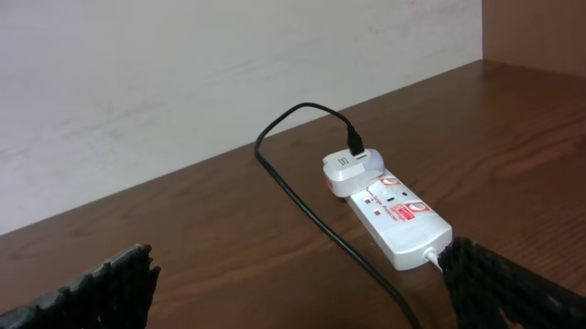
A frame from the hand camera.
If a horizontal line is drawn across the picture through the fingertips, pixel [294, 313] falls below it.
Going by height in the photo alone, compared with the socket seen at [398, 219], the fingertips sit lower.
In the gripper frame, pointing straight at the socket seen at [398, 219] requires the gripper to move down.
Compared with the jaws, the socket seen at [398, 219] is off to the right.
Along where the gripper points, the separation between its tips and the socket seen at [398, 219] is 6.8 inches.
